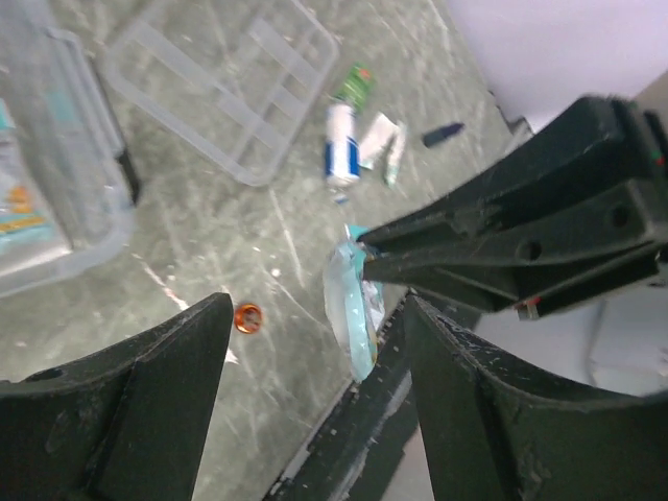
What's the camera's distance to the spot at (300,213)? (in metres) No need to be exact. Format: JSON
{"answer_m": 0.41}
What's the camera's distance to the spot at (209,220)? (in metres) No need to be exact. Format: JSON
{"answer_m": 0.35}
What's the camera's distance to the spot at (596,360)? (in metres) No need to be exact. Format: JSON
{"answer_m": 0.78}
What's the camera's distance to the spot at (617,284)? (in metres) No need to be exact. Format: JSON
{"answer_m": 0.17}
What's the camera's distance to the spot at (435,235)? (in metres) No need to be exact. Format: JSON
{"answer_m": 0.20}
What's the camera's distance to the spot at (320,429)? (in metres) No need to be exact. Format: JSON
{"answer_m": 0.39}
